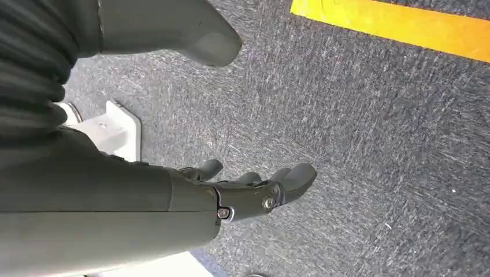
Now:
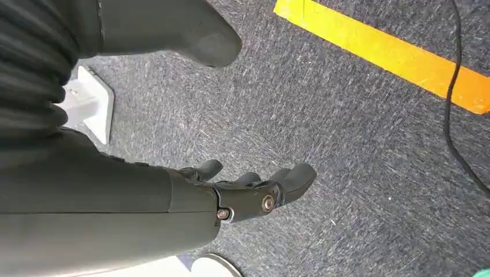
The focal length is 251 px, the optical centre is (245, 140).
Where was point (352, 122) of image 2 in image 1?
[394, 111]
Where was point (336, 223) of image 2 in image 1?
[391, 226]
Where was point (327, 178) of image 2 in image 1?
[374, 176]
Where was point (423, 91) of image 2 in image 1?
[475, 63]
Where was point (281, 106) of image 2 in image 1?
[311, 107]
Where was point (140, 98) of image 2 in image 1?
[165, 122]
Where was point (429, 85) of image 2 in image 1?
[482, 54]
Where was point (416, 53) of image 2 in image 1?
[461, 23]
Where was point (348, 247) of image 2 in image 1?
[411, 252]
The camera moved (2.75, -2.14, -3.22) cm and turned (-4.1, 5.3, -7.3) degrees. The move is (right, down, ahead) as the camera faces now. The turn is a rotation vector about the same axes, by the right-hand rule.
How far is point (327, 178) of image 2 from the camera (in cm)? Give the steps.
Same point in image 1: (374, 176)
Lens distortion: small
Corrected for the turn = (374, 176) rotated by (4.1, -5.3, 7.3) degrees = (341, 171)
Shift in x = 341 - 327 = 14 px
Pixels from centre = 341 - 245 = 96 px
Depth = (focal length * move right - pixels from centre * move ahead) / shift = (251 * 2.75 - 96 * (-3.22)) / 14 = (690.25 - (-309.12)) / 14 = 999.37 / 14 = 71.4 cm
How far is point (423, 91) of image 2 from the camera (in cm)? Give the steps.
Same point in image 1: (475, 63)
Lens distortion: small
Corrected for the turn = (475, 63) rotated by (4.1, -5.3, 7.3) degrees = (448, 77)
Shift in x = 448 - 423 = 25 px
Pixels from centre = 448 - 245 = 203 px
Depth = (focal length * move right - pixels from centre * move ahead) / shift = (251 * 2.75 - 203 * (-3.22)) / 25 = (690.25 - (-653.66)) / 25 = 1343.91 / 25 = 53.8 cm
